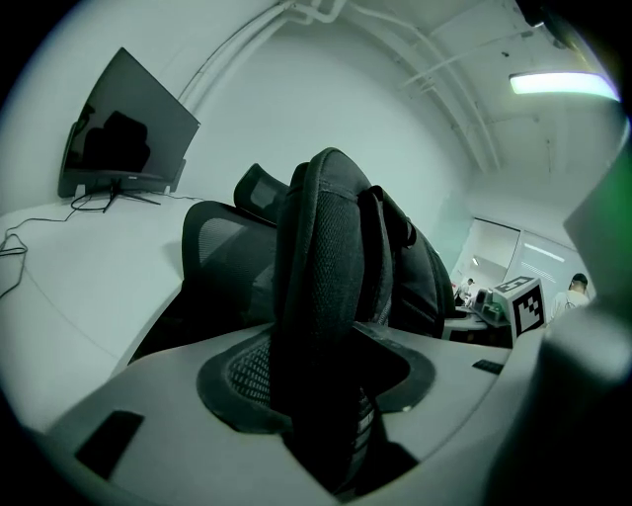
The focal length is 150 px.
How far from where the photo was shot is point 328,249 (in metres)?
0.081

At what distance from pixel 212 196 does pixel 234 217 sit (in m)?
1.009

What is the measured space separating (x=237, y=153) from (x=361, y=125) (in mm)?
1301

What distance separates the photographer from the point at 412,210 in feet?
6.255

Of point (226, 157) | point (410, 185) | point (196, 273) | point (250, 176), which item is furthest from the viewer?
point (410, 185)

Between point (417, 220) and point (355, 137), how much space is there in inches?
59.44

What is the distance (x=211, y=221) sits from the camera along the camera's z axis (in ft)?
1.033

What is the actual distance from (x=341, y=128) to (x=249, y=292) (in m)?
1.667

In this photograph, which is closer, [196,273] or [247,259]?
[196,273]

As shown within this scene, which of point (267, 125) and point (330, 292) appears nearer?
point (330, 292)

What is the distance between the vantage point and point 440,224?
224.9 cm

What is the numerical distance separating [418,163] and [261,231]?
2.364 metres

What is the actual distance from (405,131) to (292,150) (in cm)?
156.1

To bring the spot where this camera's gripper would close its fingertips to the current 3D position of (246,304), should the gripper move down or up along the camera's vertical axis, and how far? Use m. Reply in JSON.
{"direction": "down", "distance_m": 0.067}

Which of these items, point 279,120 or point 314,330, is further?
point 279,120

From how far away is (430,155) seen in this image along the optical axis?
1708mm

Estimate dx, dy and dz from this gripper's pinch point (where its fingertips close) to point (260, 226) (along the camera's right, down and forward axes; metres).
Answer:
(-0.177, -0.131, 0.314)

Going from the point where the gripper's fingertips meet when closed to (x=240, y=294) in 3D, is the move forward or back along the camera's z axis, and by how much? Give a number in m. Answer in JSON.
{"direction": "forward", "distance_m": 0.208}

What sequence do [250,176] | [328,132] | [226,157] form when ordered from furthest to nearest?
[328,132], [226,157], [250,176]

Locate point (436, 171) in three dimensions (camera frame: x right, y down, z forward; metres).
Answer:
(1.936, -1.317, 1.846)

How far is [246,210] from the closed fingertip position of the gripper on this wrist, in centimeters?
37.9

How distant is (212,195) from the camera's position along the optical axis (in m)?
1.043

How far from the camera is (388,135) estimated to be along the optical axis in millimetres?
1419

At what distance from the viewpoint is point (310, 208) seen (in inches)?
3.25

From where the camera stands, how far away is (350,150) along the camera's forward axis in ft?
4.432

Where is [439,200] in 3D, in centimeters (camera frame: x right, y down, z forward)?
(210.6, -90.6, 205.4)

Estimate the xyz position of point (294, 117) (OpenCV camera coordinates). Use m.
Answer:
(-0.200, -1.217, 1.054)
